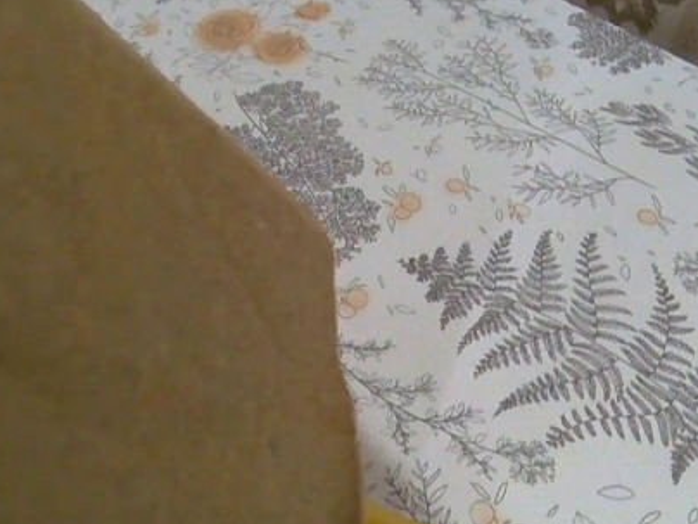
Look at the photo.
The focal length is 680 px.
Tell me if pixel (386, 493) is nearer to the camera than 6 inches.
Answer:
no
Tell me if pixel (494, 31) is nearer to the camera than 40 inches.
Answer:
yes
Tell me if pixel (500, 441) is nearer to the camera than 20 inches.
Answer:
yes
Tell me if pixel (424, 370) is nearer to the camera than 18 inches.
Answer:
yes
Tell me if pixel (83, 97) is nearer to the camera than 4.3 inches.
Answer:
yes
Tell me if pixel (595, 21) is nearer to the camera than 30 inches.
Answer:
yes
